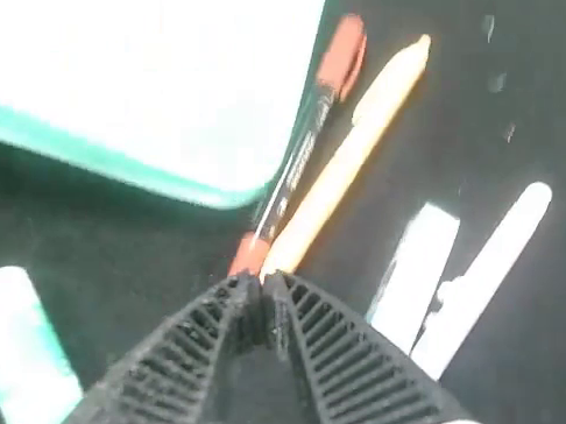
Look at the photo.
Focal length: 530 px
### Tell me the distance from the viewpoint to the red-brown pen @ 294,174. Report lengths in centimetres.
Around 20 centimetres.

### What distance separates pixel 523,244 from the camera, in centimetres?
I'd say 21 centimetres.

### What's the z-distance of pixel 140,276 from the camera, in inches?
Around 7 inches.

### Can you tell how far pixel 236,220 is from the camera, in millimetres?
195 millimetres or so.

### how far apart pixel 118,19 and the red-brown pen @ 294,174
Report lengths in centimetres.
About 10 centimetres apart.

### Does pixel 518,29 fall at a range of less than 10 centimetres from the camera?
Nope.

